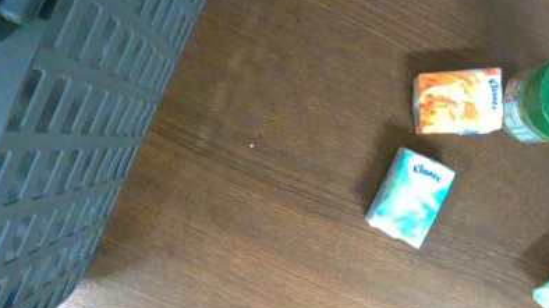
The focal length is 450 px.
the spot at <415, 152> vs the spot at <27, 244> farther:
the spot at <415, 152>
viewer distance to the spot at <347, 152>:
16 in
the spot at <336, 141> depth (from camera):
16 in
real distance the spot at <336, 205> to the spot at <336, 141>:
2 in
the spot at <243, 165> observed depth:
17 in
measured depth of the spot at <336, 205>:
16 in
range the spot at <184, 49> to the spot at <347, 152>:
7 in
